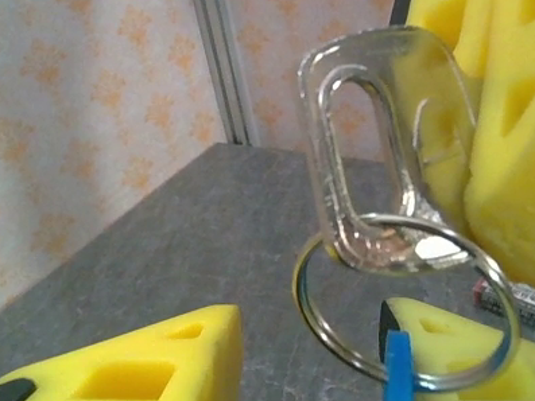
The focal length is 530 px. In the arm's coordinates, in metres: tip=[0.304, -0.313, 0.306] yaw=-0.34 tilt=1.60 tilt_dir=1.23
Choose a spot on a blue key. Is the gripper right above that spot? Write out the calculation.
Blue key: at (399, 385)
Spot straight below the gripper: below the picture
Gap right in the picture ≈ 0.014 m
Gap up in the picture ≈ -0.024 m (as if seen from straight overhead; perspective puts the point's pixel above the landing spot)
Picture right, in the arm's axes = (cos(yaw), sin(yaw)) = (cos(-0.34), sin(-0.34)) = (0.943, -0.333)
Picture up, in the arm's axes = (-sin(yaw), cos(yaw)) = (0.333, 0.943)
Move = gap right * picture right + gap up * picture up = 0.014 * (0.943, -0.333) + (-0.024) * (0.333, 0.943) = (0.005, -0.027) m
Goal = tip + move = (0.304, -0.313) + (0.005, -0.027) = (0.309, -0.340) m
Length of the move = sqrt(0.005^2 + (-0.027)^2) = 0.027 m
Lined up (within 0.02 m)? 0.027 >= 0.02, so no
